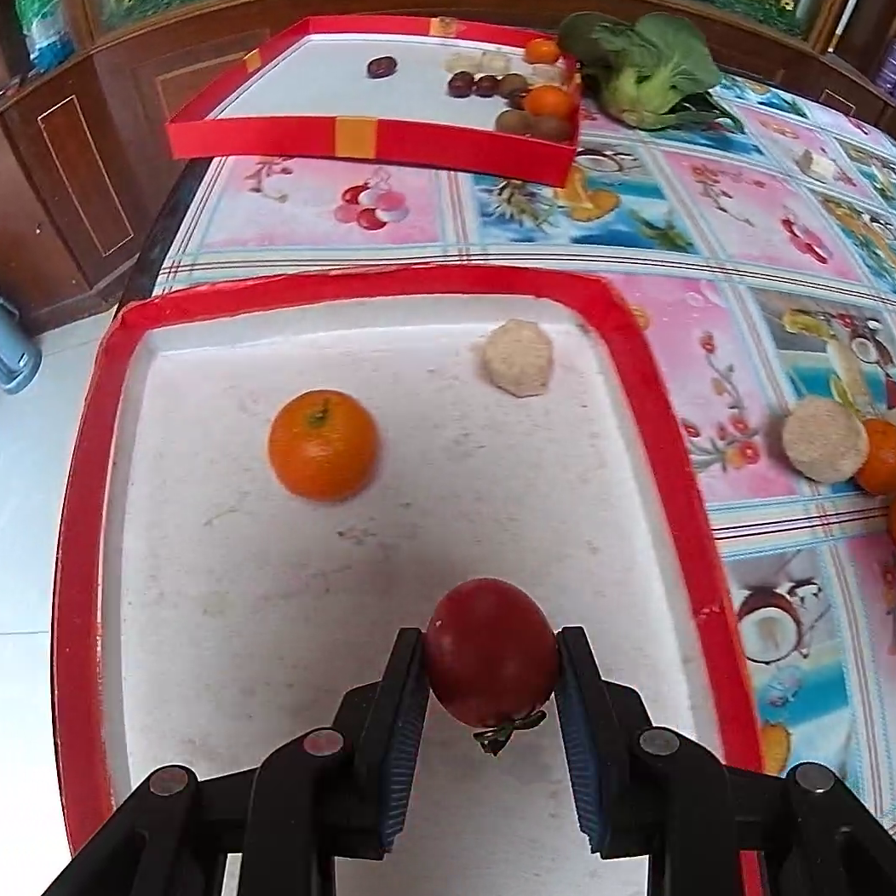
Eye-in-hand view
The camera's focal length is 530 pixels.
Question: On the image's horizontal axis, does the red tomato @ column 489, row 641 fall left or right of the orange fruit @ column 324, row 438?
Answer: right

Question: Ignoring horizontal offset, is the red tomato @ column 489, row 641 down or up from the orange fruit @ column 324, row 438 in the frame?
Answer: down

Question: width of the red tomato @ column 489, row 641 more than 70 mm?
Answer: no

